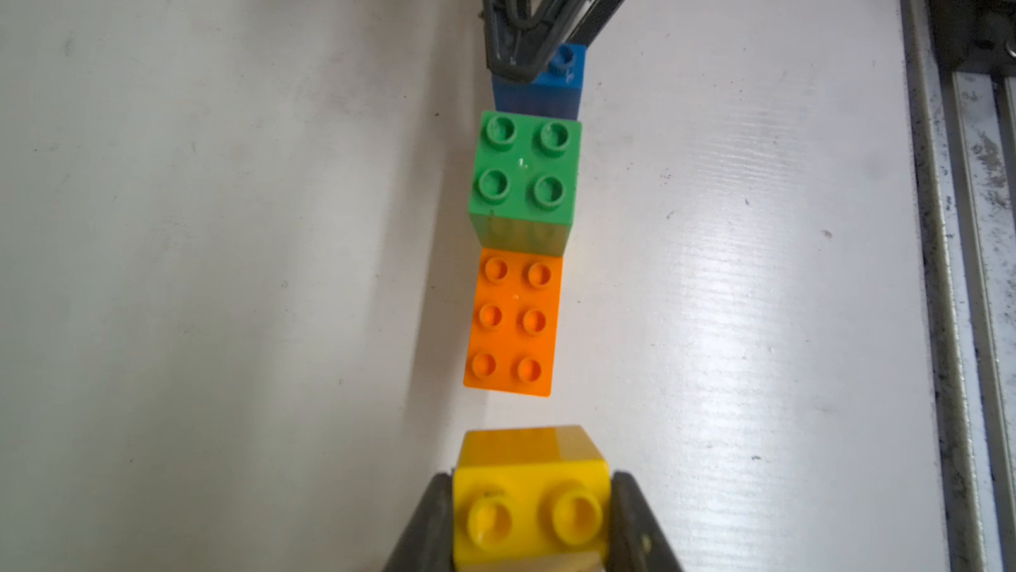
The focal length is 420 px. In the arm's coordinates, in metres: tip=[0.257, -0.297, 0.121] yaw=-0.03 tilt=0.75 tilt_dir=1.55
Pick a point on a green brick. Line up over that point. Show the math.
Green brick: pixel (524, 166)
Where the gripper would land: (534, 495)
Error right in the picture ≈ -0.004 m
Error up in the picture ≈ 0.085 m
Picture right, in the arm's axes = (cos(yaw), sin(yaw)) = (cos(-0.03), sin(-0.03)) = (1.000, -0.030)
Picture up, in the arm's axes = (-sin(yaw), cos(yaw)) = (0.030, 1.000)
Move = error right · picture right + error up · picture up = -0.004 · (1.000, -0.030) + 0.085 · (0.030, 1.000) = (-0.001, 0.085) m
Goal = tip + move = (0.257, -0.297) + (-0.001, 0.085) = (0.256, -0.212) m
Distance to move = √((-0.001)² + 0.085²) = 0.085 m
Already lined up (within 0.02 m)? 0.085 ≥ 0.02, so no
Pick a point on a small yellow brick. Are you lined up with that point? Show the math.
Small yellow brick: pixel (529, 512)
Where the gripper would land: (534, 495)
Error right in the picture ≈ -0.001 m
Error up in the picture ≈ -0.001 m
Picture right, in the arm's axes = (cos(yaw), sin(yaw)) = (cos(-0.03), sin(-0.03)) = (1.000, -0.030)
Picture up, in the arm's axes = (-sin(yaw), cos(yaw)) = (0.030, 1.000)
Move = error right · picture right + error up · picture up = -0.001 · (1.000, -0.030) + (-0.001) · (0.030, 1.000) = (-0.001, -0.001) m
Goal = tip + move = (0.257, -0.297) + (-0.001, -0.001) = (0.256, -0.298) m
Distance to move = √((-0.001)² + (-0.001)²) = 0.001 m
Lined up (within 0.02 m)? 0.001 < 0.02, so yes
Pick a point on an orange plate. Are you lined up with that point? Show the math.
Orange plate: pixel (512, 322)
Where the gripper would land: (534, 495)
Error right in the picture ≈ -0.008 m
Error up in the picture ≈ 0.043 m
Picture right, in the arm's axes = (cos(yaw), sin(yaw)) = (cos(-0.03), sin(-0.03)) = (1.000, -0.030)
Picture up, in the arm's axes = (-sin(yaw), cos(yaw)) = (0.030, 1.000)
Move = error right · picture right + error up · picture up = -0.008 · (1.000, -0.030) + 0.043 · (0.030, 1.000) = (-0.007, 0.043) m
Goal = tip + move = (0.257, -0.297) + (-0.007, 0.043) = (0.250, -0.254) m
Distance to move = √((-0.007)² + 0.043²) = 0.044 m
Lined up (within 0.02 m)? 0.044 ≥ 0.02, so no
